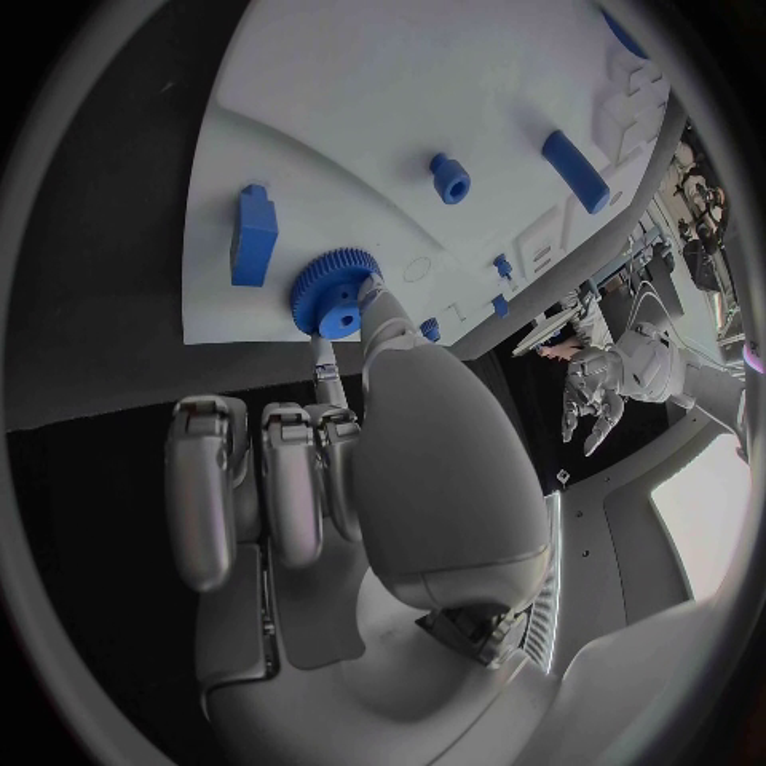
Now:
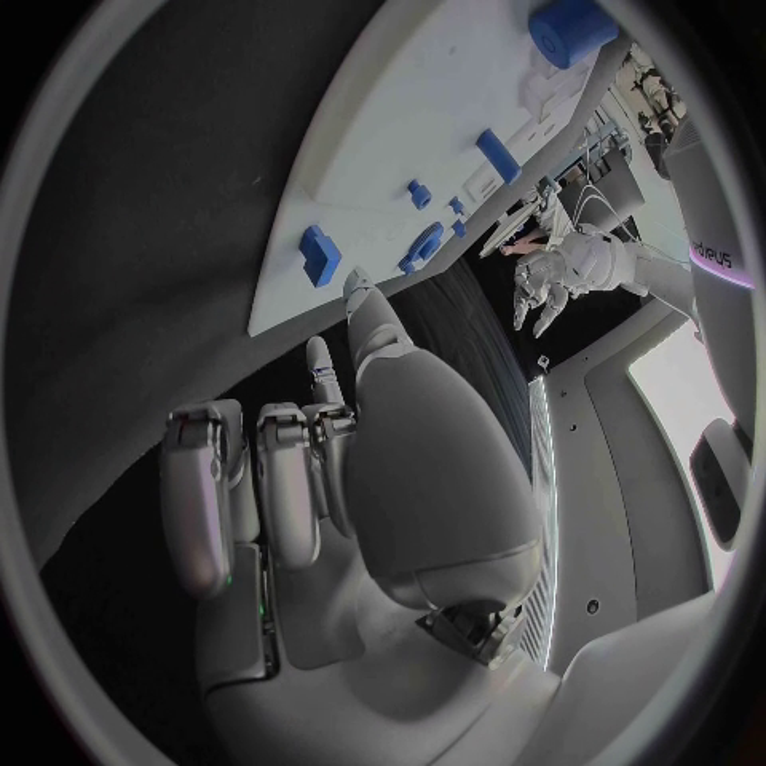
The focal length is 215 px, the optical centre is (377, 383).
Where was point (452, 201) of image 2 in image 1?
[498, 260]
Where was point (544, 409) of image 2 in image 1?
[557, 528]
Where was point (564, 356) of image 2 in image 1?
[585, 474]
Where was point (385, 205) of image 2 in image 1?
[388, 181]
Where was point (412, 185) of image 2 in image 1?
[436, 161]
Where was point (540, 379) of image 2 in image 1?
[556, 494]
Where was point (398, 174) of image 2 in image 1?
[409, 119]
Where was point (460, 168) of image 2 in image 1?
[516, 192]
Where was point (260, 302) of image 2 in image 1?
[191, 298]
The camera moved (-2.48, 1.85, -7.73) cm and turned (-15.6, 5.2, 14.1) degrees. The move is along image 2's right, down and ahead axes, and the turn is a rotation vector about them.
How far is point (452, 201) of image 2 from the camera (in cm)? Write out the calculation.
In image 1: (498, 260)
Lens distortion: too large to triangulate
Depth by eye ≈ 22.4 cm
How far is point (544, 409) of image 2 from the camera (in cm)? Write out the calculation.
In image 1: (557, 528)
Lens distortion: too large to triangulate
Depth by eye ≈ 208.5 cm
